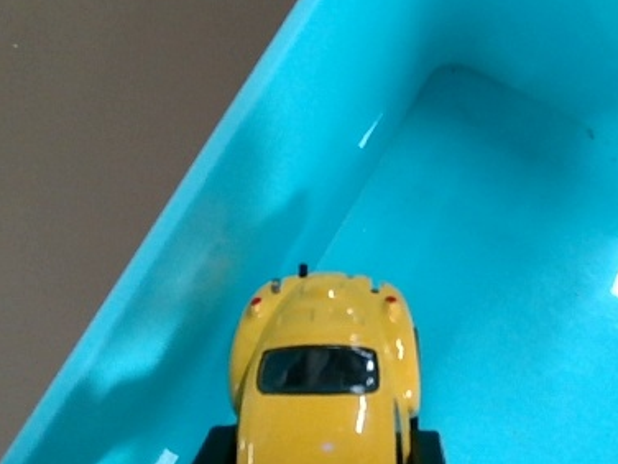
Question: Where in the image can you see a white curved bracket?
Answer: There isn't a white curved bracket in this view.

Question: Give the pixel coordinates of the yellow beetle car.
Answer: (x=322, y=454)

Question: What's the depth of the spot at (x=438, y=237) in this frame in metres? Round it.
Answer: 0.22 m

